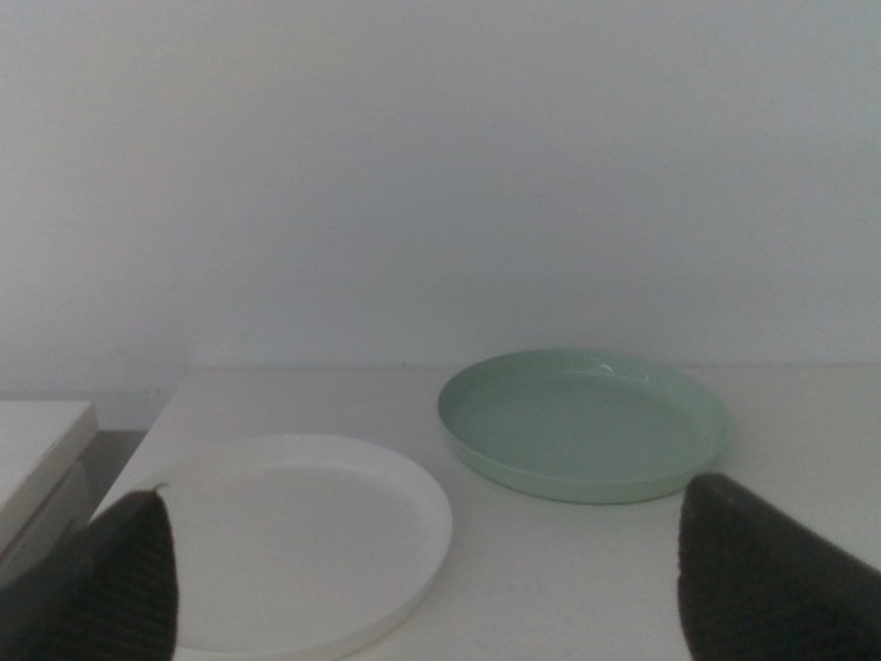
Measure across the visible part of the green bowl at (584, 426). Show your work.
Physical size ≈ 19.0 cm
Opposite edges: (445, 426), (729, 426)
Size in pixels = 729 − 445 = 284 px
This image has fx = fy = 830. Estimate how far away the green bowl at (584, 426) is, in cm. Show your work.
Distance from the camera = focal length × physical size ÷ size in pixels = 830 × 19.0 ÷ 284 = 55.5 cm
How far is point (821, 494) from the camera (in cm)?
49.6
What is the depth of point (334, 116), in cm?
60.5
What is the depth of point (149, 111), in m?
0.61
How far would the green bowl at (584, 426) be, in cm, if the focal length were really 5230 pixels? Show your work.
Distance from the camera = focal length × physical size ÷ size in pixels = 5230 × 19.0 ÷ 284 = 349.9 cm
